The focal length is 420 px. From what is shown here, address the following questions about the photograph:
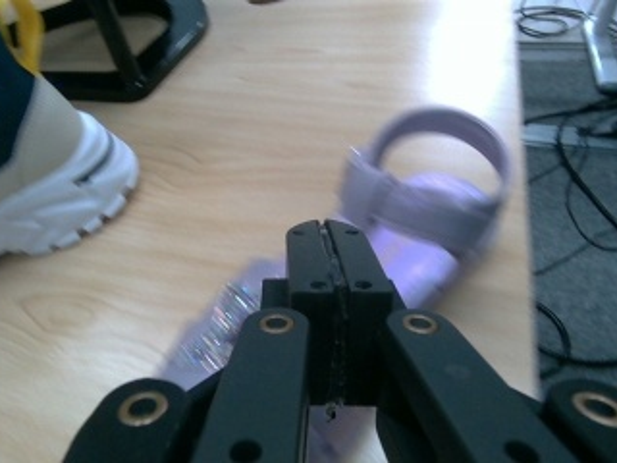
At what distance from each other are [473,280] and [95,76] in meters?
0.339

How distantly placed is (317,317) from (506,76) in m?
0.292

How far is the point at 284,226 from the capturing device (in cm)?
22.5

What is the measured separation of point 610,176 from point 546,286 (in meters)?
0.402

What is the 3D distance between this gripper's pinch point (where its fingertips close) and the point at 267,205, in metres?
0.129

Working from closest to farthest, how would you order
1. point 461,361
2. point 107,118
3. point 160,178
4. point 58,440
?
1. point 461,361
2. point 58,440
3. point 160,178
4. point 107,118

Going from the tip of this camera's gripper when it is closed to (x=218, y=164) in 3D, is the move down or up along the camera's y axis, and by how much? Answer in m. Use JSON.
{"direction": "up", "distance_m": 0.049}

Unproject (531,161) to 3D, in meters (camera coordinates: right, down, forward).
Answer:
(0.590, -0.187, 1.142)

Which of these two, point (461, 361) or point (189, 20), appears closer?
point (461, 361)

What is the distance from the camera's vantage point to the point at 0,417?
16.6cm

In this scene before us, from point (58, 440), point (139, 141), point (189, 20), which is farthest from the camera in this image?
point (189, 20)

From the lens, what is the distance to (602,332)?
31.92 inches

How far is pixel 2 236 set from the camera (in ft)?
0.684

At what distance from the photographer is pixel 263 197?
24.2 cm

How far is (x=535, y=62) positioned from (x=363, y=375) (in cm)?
170.2

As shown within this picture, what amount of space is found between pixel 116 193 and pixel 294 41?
0.232 m

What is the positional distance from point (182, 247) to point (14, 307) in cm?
8.9

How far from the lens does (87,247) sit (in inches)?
8.95

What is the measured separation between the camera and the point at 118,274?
0.212 m

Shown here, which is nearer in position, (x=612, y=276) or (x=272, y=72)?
(x=272, y=72)

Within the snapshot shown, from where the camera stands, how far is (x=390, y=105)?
11.53 inches

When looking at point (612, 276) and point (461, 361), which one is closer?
point (461, 361)

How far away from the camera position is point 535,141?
3.904 feet

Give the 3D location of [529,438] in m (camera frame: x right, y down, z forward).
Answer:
(0.025, 0.023, 0.049)

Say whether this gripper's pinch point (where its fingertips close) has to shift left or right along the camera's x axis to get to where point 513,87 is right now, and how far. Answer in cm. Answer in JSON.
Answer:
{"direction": "right", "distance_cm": 13.7}

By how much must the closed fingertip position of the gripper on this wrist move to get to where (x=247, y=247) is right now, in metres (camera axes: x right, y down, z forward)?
(-0.035, 0.002, 0.105)

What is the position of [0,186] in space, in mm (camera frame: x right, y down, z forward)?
(-150, -22, 195)
